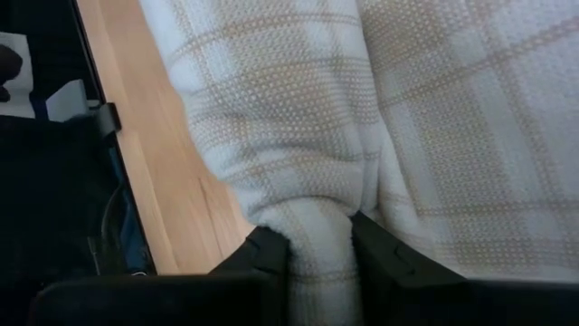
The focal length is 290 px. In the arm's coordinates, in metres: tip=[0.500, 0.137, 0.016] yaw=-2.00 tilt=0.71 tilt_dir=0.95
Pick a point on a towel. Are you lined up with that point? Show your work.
Towel: at (318, 226)
Spot straight below the gripper: (338, 204)
Gap right in the picture ≈ 0.017 m, after correcting for the viewing angle (in raw pixels, the point is left of the landing spot)
Gap up in the picture ≈ 0.009 m, after correcting for the viewing angle (in raw pixels, the point is below the landing spot)
Picture right, in the arm's axes = (cos(yaw), sin(yaw)) = (cos(-2.00), sin(-2.00)) = (-0.416, -0.909)
Picture up, in the arm's axes = (-sin(yaw), cos(yaw)) = (0.909, -0.416)
Move = gap right × picture right + gap up × picture up = 0.017 × (-0.416, -0.909) + 0.009 × (0.909, -0.416) = (0.001, -0.019) m
Goal = tip + move = (0.500, 0.137) + (0.001, -0.019) = (0.501, 0.118) m
Length of the move = √(0.001² + (-0.019)²) = 0.019 m
Lined up (within 0.02 m)? 0.019 < 0.02, so yes
